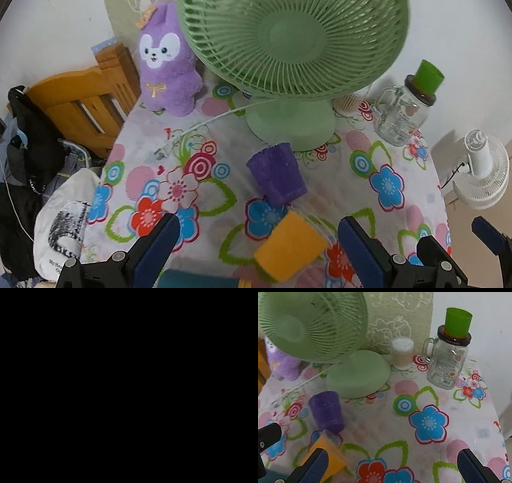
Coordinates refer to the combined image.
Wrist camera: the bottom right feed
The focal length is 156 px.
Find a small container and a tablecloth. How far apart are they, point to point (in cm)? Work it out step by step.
Small container: at (402, 353), depth ≈ 37.3 cm
Tablecloth: at (444, 394), depth ≈ 36.7 cm
Difference across the image ≈ 14.3 cm
Depth difference = 37.3 - 36.7 = 0.6 cm
Straight-line distance = sqrt(difference across the image^2 + depth difference^2) = sqrt(14.3^2 + 0.6^2) = 14.3 cm
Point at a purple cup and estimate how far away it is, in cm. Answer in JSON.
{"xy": [327, 410], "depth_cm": 28.1}
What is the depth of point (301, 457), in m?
0.278
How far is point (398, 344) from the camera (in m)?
0.372
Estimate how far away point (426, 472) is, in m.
0.261
